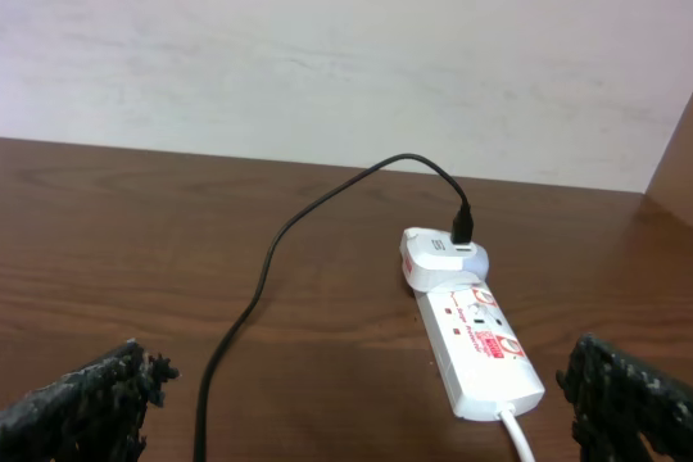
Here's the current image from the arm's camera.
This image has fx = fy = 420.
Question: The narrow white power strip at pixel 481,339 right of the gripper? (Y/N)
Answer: Y

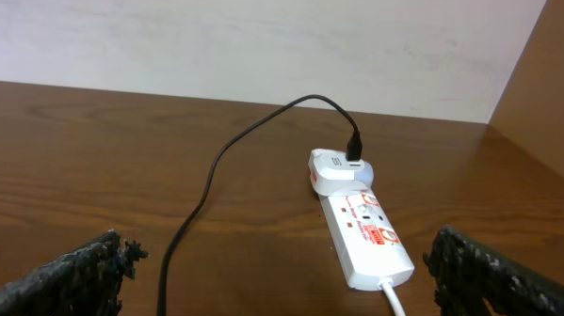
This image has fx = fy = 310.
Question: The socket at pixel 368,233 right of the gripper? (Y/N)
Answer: Y

